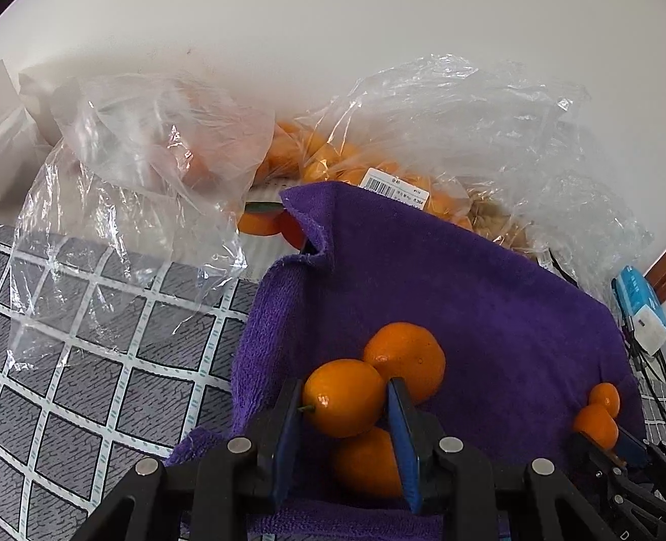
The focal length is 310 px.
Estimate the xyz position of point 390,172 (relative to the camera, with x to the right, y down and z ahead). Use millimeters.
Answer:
(50, -87, 265)

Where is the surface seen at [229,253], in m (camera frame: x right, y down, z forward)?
(-0.050, -0.009, 0.147)

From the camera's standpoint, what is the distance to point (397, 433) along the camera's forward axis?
0.289ft

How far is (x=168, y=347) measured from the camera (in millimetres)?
140

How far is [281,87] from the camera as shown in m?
0.287

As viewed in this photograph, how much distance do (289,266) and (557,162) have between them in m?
0.332

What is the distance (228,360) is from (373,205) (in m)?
0.142

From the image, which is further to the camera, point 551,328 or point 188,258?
point 551,328

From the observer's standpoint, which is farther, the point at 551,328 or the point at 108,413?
the point at 551,328

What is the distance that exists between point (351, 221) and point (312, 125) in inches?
4.56

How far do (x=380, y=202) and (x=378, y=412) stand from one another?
154mm

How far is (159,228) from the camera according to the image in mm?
164

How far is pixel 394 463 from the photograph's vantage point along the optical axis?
10.1cm

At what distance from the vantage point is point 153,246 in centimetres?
16.3

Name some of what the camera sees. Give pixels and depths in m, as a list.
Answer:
- purple towel (450, 284): 0.227 m
- small orange fruit (343, 399): 0.099 m

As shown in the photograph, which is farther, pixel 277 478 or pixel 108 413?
pixel 108 413

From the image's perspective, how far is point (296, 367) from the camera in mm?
130

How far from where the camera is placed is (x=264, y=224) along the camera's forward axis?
22.8 centimetres
